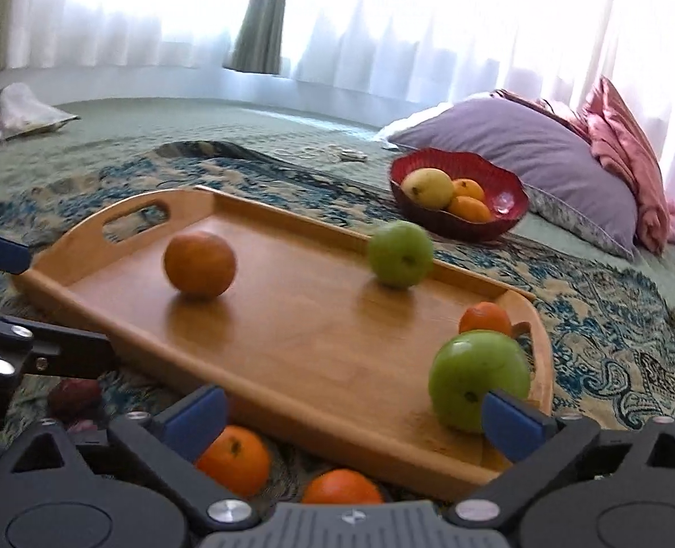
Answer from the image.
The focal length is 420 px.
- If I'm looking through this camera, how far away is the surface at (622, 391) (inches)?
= 10.8
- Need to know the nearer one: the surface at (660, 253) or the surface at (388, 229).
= surface at (388, 229)
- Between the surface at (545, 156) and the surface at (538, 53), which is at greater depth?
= surface at (538, 53)
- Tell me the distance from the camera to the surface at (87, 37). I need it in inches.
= 39.2
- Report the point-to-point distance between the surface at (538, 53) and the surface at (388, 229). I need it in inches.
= 57.8
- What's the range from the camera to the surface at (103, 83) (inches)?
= 46.4
